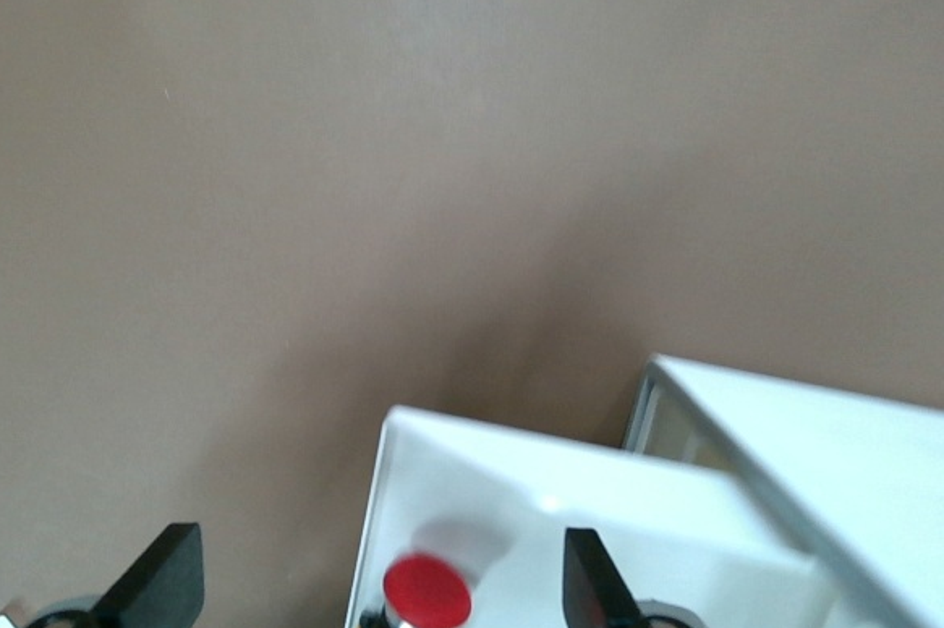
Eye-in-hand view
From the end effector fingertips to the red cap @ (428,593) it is eleven centimetres.
